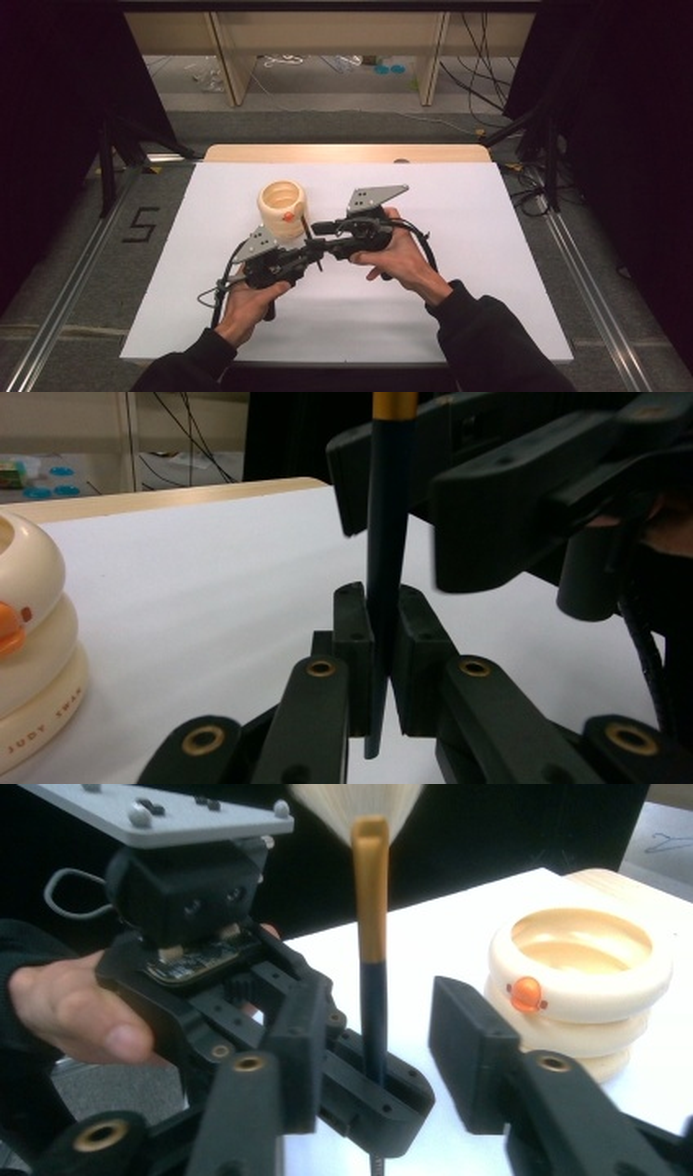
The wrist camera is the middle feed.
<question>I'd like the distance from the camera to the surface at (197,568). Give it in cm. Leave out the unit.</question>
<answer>32.7</answer>
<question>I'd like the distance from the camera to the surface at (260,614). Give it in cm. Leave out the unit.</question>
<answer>29.6</answer>
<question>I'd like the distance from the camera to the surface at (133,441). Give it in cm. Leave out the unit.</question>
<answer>141.7</answer>
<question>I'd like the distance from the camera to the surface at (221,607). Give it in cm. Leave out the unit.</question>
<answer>29.3</answer>
